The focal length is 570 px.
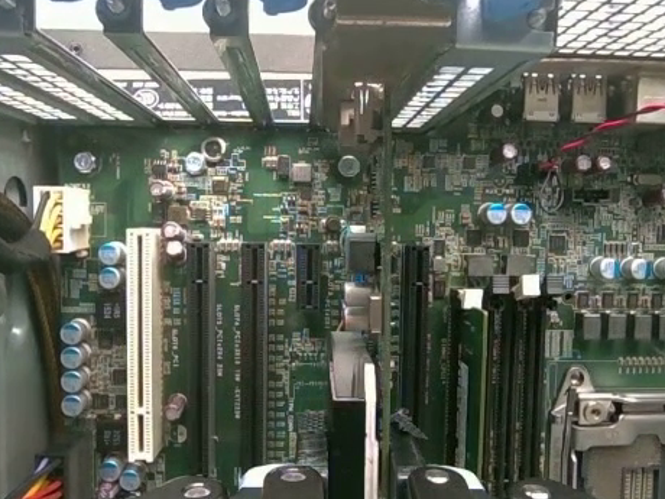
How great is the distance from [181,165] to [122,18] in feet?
0.362

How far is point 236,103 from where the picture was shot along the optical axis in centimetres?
20.1

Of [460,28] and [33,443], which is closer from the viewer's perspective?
[460,28]

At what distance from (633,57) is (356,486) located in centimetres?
16.1

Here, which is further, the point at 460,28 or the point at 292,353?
the point at 292,353

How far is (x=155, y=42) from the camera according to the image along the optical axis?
0.388ft

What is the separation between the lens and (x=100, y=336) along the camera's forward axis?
0.216 metres

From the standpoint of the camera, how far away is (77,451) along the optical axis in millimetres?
203

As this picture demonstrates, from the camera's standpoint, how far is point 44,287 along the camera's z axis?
0.207 metres

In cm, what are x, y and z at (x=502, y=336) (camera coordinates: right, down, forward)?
(6.6, 3.4, 22.2)

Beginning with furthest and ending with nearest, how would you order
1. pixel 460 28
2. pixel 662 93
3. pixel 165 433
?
pixel 165 433
pixel 662 93
pixel 460 28

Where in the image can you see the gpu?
[352,423]

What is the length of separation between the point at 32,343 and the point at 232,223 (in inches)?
3.40

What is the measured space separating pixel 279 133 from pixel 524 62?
114 mm

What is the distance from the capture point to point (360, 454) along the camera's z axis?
124mm

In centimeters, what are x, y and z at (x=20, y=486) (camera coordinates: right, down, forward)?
(-10.4, 7.9, 18.6)

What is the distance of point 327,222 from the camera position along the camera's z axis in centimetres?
22.0

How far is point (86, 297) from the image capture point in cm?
21.5
